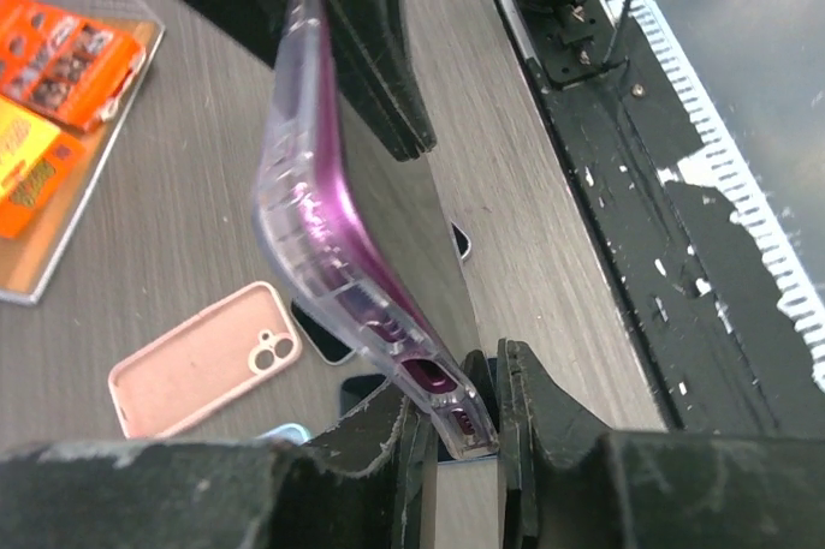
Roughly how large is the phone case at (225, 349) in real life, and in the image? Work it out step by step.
Real span ≈ 15.3 cm
Opposite edges: (118, 417), (285, 313)
Span in pixels = √((285 - 118)² + (417 - 313)²) = 197 px
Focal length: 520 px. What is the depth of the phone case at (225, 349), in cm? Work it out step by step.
Distance = focal length · real span / span in pixels = 520 · 15.3 / 197 = 40.4 cm
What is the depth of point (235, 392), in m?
0.401
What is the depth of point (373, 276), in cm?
7.4
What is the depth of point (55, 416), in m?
0.420
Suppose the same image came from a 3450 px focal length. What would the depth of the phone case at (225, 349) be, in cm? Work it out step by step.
Distance = focal length · real span / span in pixels = 3450 · 15.3 / 197 = 267.9 cm
